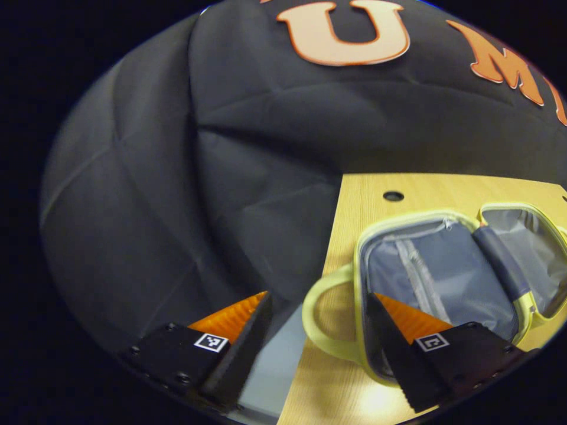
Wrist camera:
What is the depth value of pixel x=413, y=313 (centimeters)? 8.3 cm.
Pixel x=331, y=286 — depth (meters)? Close to 0.197 m.
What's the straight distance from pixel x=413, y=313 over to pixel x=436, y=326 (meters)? Roughly 0.022 m.
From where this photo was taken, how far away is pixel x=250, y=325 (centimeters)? Roughly 9.3 cm from the viewpoint.
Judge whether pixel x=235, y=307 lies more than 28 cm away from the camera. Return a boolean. false
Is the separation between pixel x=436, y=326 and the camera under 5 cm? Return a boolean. false
